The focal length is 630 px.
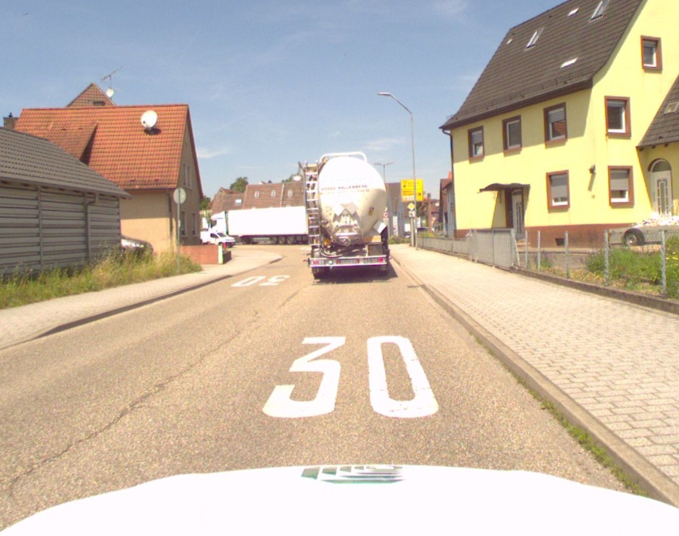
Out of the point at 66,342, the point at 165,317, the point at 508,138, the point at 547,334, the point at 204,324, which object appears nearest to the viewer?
the point at 547,334

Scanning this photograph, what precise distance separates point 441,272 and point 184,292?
319 inches

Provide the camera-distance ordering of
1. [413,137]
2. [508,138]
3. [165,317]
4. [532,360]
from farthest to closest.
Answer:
[413,137] > [508,138] > [165,317] > [532,360]

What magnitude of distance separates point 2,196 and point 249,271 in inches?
500

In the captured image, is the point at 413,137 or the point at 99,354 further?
the point at 413,137

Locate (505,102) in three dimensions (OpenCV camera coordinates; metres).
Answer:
(7.94, -7.83, 29.32)

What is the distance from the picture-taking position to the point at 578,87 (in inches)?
967

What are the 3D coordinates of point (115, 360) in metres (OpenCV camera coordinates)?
(-2.75, 1.11, 7.79)

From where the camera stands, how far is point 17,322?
36.2 feet

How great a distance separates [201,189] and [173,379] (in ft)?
114

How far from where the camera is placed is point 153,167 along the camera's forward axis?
1291 inches

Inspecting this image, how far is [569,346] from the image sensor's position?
710 cm

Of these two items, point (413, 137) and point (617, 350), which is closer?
point (617, 350)

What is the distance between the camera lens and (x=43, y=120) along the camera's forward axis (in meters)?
34.4

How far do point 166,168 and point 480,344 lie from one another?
91.0 ft

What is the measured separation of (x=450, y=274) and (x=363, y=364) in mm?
12585

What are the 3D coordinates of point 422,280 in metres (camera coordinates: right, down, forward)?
(2.40, 0.32, 18.03)

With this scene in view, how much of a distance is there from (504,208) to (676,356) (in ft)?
81.5

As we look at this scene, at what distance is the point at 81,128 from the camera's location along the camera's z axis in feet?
112

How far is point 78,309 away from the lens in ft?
41.7

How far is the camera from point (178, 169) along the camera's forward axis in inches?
1290

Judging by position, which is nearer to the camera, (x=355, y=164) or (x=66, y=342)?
(x=66, y=342)

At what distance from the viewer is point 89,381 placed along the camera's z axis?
21.8 feet
